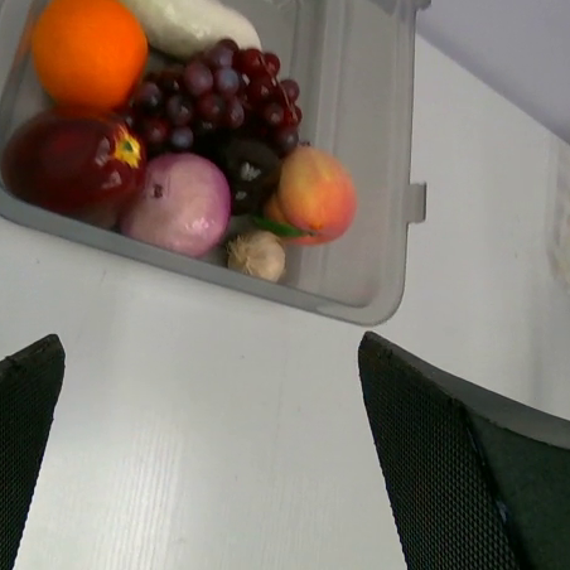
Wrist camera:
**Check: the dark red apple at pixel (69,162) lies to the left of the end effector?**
Yes.

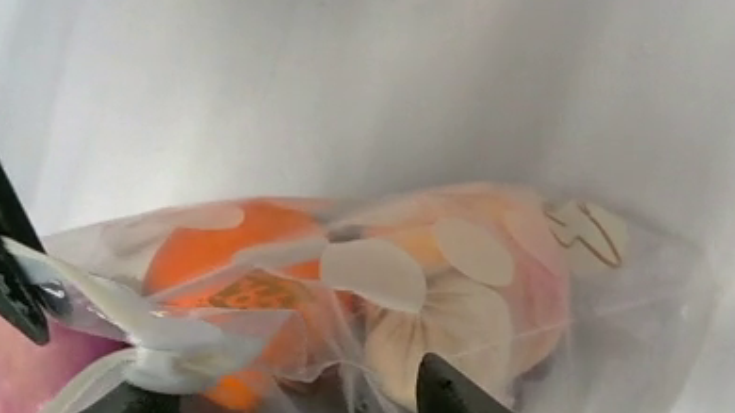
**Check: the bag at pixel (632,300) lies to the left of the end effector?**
No.

